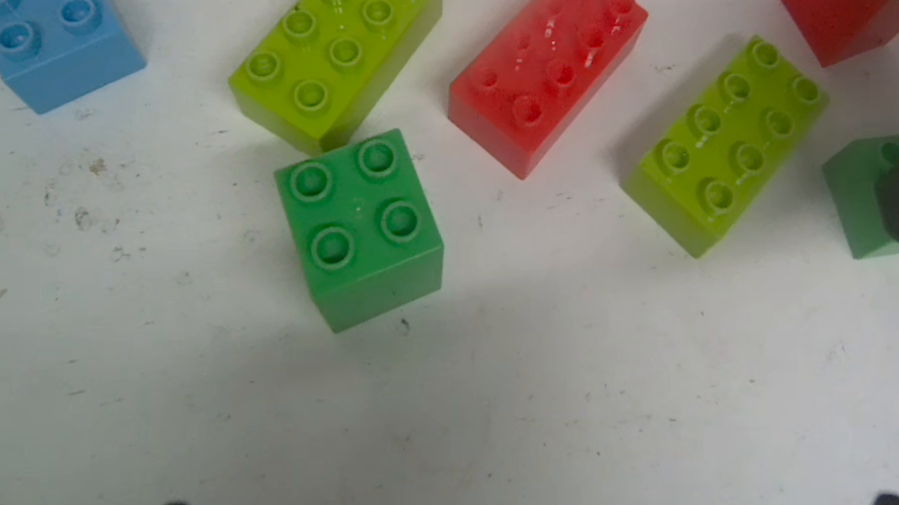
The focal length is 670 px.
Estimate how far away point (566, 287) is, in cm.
19.6
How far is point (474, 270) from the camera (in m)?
0.195
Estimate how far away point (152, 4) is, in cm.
21.3
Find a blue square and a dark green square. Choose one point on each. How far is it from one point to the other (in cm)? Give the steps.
Blue square: at (53, 26), depth ≈ 18.4 cm
Dark green square: at (362, 227), depth ≈ 15.5 cm
Difference in the image plane ≈ 10.6 cm
Depth difference = 18.4 - 15.5 = 2.9 cm
Distance = √(difference in the image plane² + depth difference²) = √(10.6² + 2.9²) = 11.0 cm
